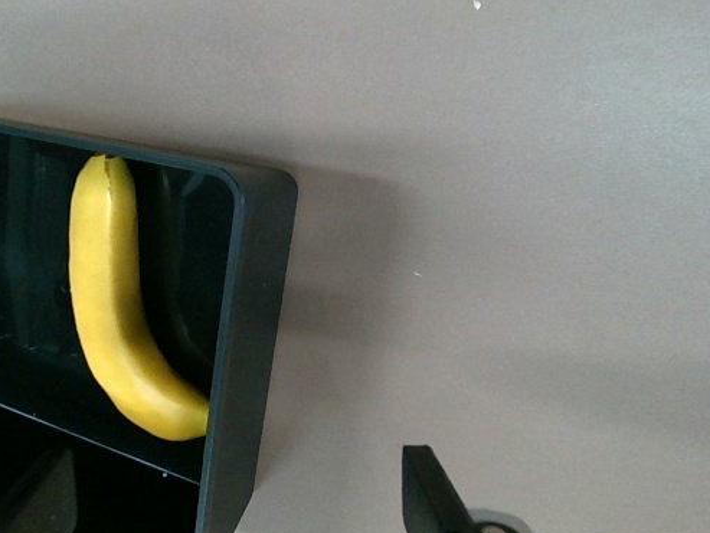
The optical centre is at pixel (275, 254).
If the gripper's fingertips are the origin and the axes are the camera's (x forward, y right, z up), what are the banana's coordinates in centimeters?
(17.2, -7.7, -0.9)

